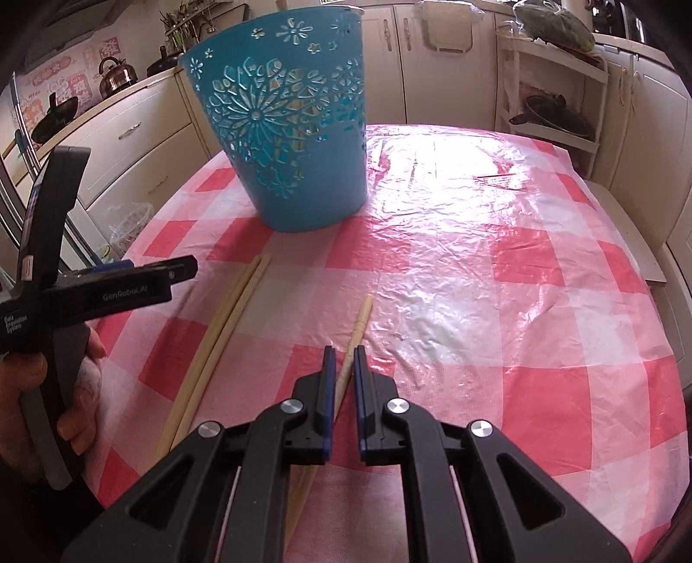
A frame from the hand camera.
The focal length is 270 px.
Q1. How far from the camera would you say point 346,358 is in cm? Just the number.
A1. 13.1

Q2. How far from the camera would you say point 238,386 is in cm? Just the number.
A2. 12.9

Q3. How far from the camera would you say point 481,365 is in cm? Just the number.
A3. 11.5

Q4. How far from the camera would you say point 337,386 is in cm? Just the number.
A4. 12.2

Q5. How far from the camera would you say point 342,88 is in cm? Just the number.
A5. 12.5

